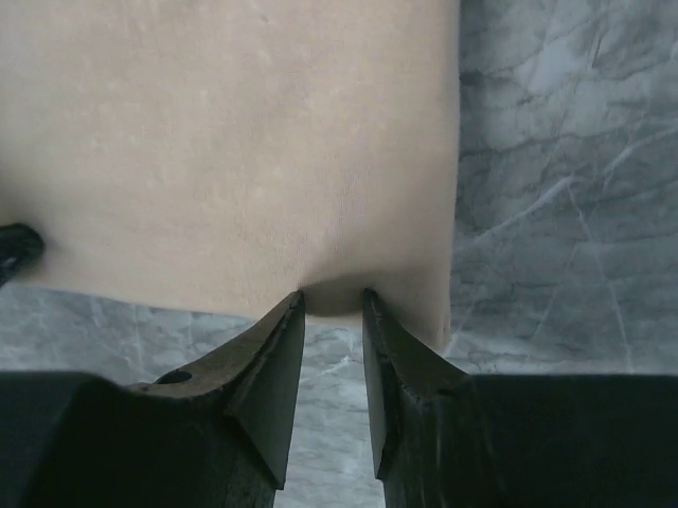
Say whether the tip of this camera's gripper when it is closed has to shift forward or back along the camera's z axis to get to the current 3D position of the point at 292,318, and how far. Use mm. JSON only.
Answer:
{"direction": "back", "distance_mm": 28}

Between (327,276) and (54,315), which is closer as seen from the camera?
(327,276)

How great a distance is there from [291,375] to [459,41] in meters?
0.10

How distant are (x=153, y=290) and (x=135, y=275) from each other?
0.01 m

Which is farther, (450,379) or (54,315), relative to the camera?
(54,315)

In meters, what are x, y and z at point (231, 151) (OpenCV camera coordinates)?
(-0.038, -0.033, 0.138)

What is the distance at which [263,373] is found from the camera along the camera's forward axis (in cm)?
8.2

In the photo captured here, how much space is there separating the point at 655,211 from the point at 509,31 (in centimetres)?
5.9

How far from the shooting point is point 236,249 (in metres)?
0.16

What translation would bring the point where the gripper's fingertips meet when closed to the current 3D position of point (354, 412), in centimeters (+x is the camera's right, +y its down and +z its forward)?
(0.8, 5.4, 3.8)

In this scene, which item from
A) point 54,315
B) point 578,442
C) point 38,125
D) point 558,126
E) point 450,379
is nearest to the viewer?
point 578,442

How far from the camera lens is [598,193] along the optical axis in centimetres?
10.9

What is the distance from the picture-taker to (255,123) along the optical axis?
0.424 feet

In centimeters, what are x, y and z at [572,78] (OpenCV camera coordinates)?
(5.4, -4.2, 10.0)

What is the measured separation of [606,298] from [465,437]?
11.1cm

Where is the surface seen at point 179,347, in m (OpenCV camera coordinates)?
(-0.086, 0.049, 0.213)

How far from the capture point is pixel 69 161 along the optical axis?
167mm

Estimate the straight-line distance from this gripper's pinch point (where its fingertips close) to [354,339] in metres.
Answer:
0.03

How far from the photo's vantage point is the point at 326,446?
0.21m

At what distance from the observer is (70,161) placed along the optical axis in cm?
16.7

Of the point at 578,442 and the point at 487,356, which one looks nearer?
the point at 578,442

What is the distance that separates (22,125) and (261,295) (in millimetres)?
119

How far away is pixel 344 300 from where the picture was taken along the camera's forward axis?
15.0 cm

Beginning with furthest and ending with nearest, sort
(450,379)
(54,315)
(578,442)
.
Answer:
(54,315), (450,379), (578,442)

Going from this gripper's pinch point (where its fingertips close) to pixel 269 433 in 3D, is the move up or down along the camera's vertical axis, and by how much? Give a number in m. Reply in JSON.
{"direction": "down", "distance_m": 0.020}

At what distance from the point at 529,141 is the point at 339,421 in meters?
0.15

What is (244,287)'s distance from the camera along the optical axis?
16.5cm
